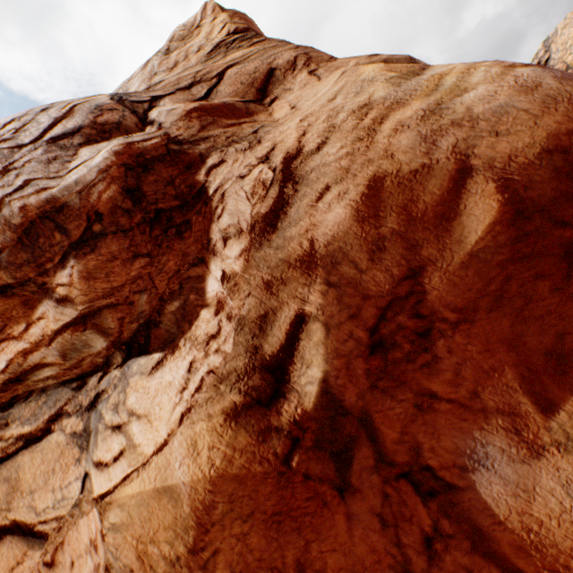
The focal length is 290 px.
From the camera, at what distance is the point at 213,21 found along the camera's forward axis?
48.3ft

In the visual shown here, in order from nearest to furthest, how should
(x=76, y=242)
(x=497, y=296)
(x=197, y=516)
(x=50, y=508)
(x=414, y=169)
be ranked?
(x=197, y=516)
(x=497, y=296)
(x=414, y=169)
(x=50, y=508)
(x=76, y=242)

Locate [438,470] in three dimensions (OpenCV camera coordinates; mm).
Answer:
(2295, 2782, 4332)

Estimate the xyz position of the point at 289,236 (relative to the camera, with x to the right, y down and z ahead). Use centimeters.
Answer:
(6, -93, 536)

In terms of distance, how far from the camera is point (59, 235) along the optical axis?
718 centimetres

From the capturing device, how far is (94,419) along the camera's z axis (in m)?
5.52

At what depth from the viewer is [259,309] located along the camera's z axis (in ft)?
17.9

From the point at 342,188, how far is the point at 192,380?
4.39 m

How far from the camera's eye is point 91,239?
6.98 metres

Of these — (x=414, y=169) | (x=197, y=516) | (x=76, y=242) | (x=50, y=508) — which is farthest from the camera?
(x=76, y=242)

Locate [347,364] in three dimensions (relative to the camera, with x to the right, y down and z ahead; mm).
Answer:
(1016, 1298, 4746)

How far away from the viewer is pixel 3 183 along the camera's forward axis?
25.5 feet

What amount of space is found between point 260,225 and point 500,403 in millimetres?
4961

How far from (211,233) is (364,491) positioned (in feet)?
17.9

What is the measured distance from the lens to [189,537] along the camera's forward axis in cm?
396

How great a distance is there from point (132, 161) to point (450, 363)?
317 inches

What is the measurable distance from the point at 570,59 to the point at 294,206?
7331 centimetres

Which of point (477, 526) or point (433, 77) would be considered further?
point (433, 77)

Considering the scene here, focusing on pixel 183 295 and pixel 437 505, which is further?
pixel 183 295

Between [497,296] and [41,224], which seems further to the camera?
[41,224]

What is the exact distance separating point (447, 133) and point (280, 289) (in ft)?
12.4

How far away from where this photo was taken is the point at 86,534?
468 centimetres

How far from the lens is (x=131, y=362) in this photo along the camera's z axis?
6.46 meters
